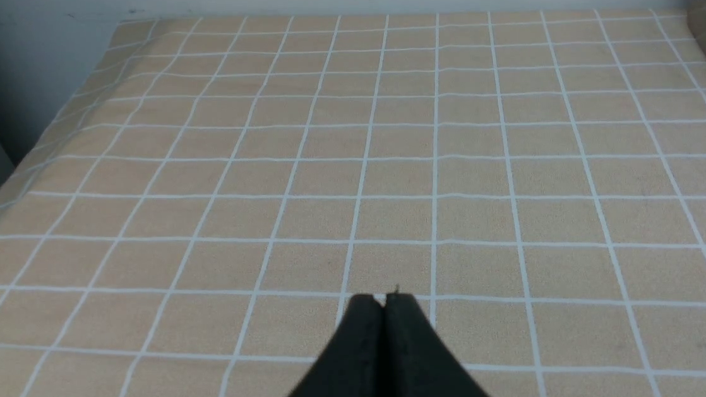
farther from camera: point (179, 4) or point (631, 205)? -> point (179, 4)
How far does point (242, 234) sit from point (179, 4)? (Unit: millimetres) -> roughly 354 mm
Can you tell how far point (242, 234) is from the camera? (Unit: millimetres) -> roughly 344 mm
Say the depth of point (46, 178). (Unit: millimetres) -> roughly 403 mm
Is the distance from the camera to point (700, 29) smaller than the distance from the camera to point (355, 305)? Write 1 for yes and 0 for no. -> 0
